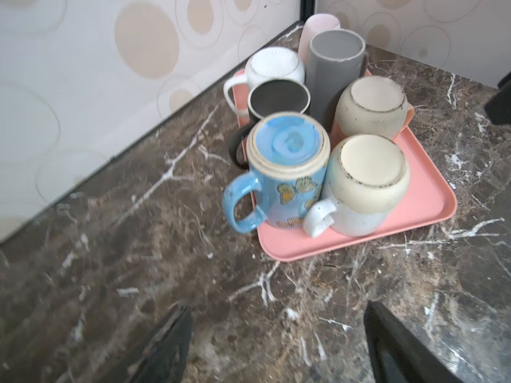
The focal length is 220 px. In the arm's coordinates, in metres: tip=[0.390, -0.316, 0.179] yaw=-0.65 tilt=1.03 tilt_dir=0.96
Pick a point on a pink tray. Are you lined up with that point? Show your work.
Pink tray: pixel (427, 205)
Where the gripper would land if lowered straight down: (286, 328)
Error right in the picture ≈ 0.197 m
Error up in the picture ≈ 0.134 m
Picture right, in the arm's axes = (cos(yaw), sin(yaw)) = (cos(-0.65), sin(-0.65)) = (0.796, -0.605)
Picture up, in the arm's axes = (-sin(yaw), cos(yaw)) = (0.605, 0.796)
Move = error right * picture right + error up * picture up = 0.197 * (0.796, -0.605) + 0.134 * (0.605, 0.796) = (0.238, -0.013) m
Target = tip + move = (0.390, -0.316) + (0.238, -0.013) = (0.628, -0.329) m
Length of the move = sqrt(0.238^2 + (-0.013)^2) = 0.238 m
Lined up (within 0.02 m)? 0.238 >= 0.02, so no
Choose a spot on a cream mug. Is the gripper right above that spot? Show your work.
Cream mug: pixel (374, 109)
Where the gripper would land if lowered straight down: (286, 328)
Error right in the picture ≈ 0.111 m
Error up in the picture ≈ 0.205 m
Picture right, in the arm's axes = (cos(yaw), sin(yaw)) = (cos(-0.65), sin(-0.65)) = (0.796, -0.605)
Picture up, in the arm's axes = (-sin(yaw), cos(yaw)) = (0.605, 0.796)
Move = error right * picture right + error up * picture up = 0.111 * (0.796, -0.605) + 0.205 * (0.605, 0.796) = (0.212, 0.096) m
Target = tip + move = (0.390, -0.316) + (0.212, 0.096) = (0.602, -0.220) m
Length of the move = sqrt(0.212^2 + 0.096^2) = 0.233 m
Lined up (within 0.02 m)? 0.233 >= 0.02, so no
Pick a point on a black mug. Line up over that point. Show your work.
Black mug: pixel (280, 94)
Where the gripper would land if lowered straight down: (286, 328)
Error right in the picture ≈ 0.000 m
Error up in the picture ≈ 0.236 m
Picture right, in the arm's axes = (cos(yaw), sin(yaw)) = (cos(-0.65), sin(-0.65)) = (0.796, -0.605)
Picture up, in the arm's axes = (-sin(yaw), cos(yaw)) = (0.605, 0.796)
Move = error right * picture right + error up * picture up = 0.000 * (0.796, -0.605) + 0.236 * (0.605, 0.796) = (0.143, 0.188) m
Target = tip + move = (0.390, -0.316) + (0.143, 0.188) = (0.533, -0.128) m
Length of the move = sqrt(0.143^2 + 0.188^2) = 0.236 m
Lined up before moving (within 0.02 m)? 0.236 >= 0.02, so no
